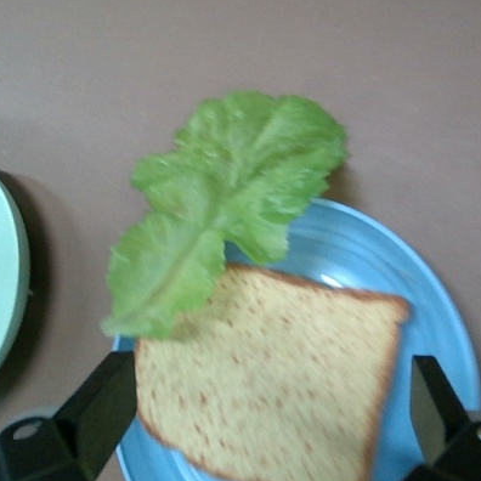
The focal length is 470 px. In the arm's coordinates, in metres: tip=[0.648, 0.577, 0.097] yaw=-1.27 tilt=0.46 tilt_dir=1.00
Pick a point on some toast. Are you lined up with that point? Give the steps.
Toast: pixel (269, 388)
Going straight down, the gripper lands at: (328, 347)
Error right in the image ~ -0.030 m
Error up in the image ~ -0.020 m
Image right, in the arm's axes = (cos(yaw), sin(yaw)) = (cos(-1.27), sin(-1.27)) = (0.296, -0.955)
Image up, in the arm's axes = (-sin(yaw), cos(yaw)) = (0.955, 0.296)
Move = error right * image right + error up * image up = -0.030 * (0.296, -0.955) + (-0.020) * (0.955, 0.296) = (-0.028, 0.023) m
New position = tip + move = (0.648, 0.577) + (-0.028, 0.023) = (0.620, 0.600) m
Distance to move = sqrt((-0.028)**2 + 0.023**2) = 0.036 m
Lined up (within 0.02 m)? 0.036 >= 0.02, so no
